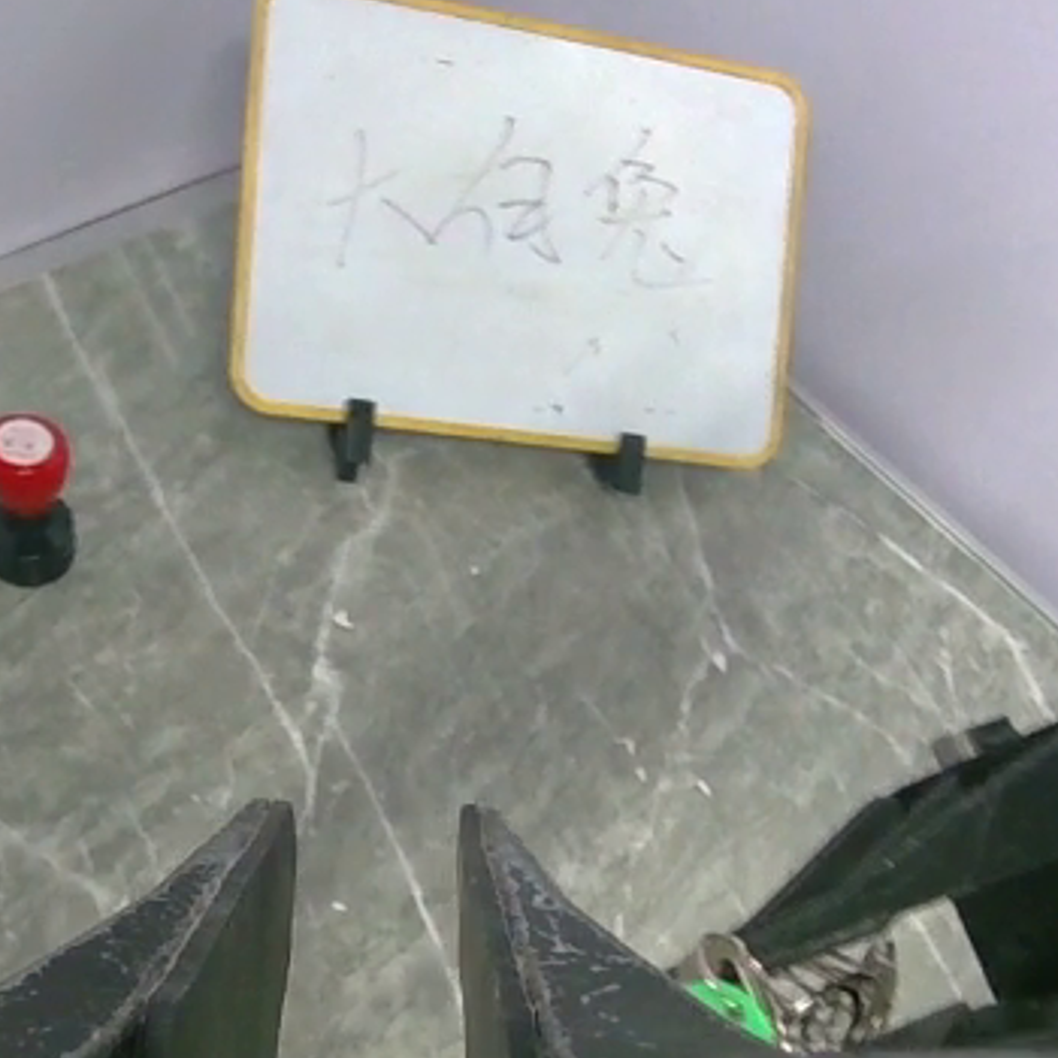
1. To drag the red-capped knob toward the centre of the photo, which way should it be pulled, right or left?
right
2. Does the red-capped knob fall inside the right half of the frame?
no
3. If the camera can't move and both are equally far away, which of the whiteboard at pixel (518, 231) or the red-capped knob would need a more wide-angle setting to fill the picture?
the whiteboard
